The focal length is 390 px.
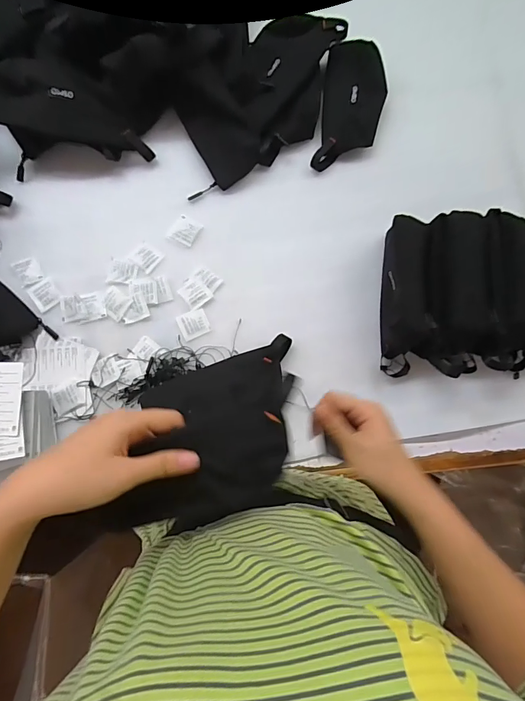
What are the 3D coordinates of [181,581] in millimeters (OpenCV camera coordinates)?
(-57, 162, 275)

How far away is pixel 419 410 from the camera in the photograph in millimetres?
553

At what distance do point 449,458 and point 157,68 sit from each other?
69.4 centimetres

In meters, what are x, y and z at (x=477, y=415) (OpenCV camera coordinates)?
(0.307, 0.092, 0.560)

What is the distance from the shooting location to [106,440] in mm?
284

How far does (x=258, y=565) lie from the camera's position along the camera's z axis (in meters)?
0.278

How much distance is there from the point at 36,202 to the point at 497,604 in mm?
756

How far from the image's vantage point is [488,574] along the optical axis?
1.075ft

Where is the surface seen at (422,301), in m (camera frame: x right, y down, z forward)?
(0.203, -0.063, 0.499)

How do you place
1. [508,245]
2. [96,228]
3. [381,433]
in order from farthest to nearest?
[96,228] > [508,245] > [381,433]

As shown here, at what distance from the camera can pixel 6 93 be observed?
537mm

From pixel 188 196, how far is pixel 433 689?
24.12 inches

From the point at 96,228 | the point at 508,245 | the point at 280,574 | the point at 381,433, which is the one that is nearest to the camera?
the point at 280,574

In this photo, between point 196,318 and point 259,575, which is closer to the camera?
point 259,575

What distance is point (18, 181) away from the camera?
0.610 meters

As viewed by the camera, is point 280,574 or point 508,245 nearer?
point 280,574

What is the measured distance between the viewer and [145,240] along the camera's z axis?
595 millimetres

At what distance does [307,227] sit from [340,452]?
370mm

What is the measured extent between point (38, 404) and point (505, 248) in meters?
0.644

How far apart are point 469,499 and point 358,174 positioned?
2.721 feet

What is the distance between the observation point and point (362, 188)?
0.614m

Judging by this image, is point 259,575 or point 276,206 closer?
point 259,575

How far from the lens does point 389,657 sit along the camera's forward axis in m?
0.199
